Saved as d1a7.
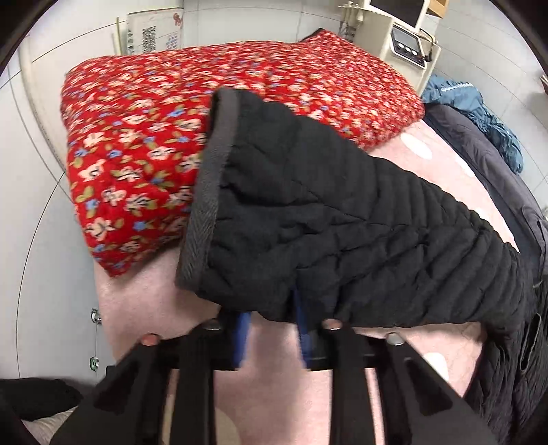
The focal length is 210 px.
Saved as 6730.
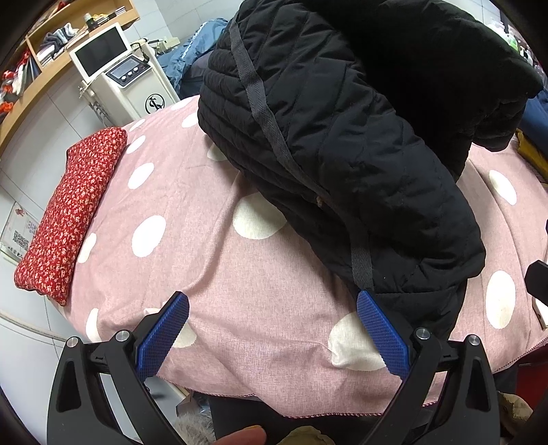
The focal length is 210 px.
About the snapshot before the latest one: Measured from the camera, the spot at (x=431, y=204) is 15 cm away.
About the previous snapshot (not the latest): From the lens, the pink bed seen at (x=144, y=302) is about 13 cm away.
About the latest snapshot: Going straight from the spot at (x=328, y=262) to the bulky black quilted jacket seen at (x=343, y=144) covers 9 cm.
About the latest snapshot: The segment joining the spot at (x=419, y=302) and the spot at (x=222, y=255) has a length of 20 cm.
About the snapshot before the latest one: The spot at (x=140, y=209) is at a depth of 10 cm.
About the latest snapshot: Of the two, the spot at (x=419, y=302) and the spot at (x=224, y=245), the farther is the spot at (x=224, y=245).
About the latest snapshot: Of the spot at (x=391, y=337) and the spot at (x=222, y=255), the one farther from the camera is the spot at (x=222, y=255).
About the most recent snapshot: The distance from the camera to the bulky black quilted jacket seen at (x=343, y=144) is 11 cm.
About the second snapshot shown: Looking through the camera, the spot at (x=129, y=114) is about 80 cm away.
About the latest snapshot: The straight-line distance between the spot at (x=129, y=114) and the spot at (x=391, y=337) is 128 cm.
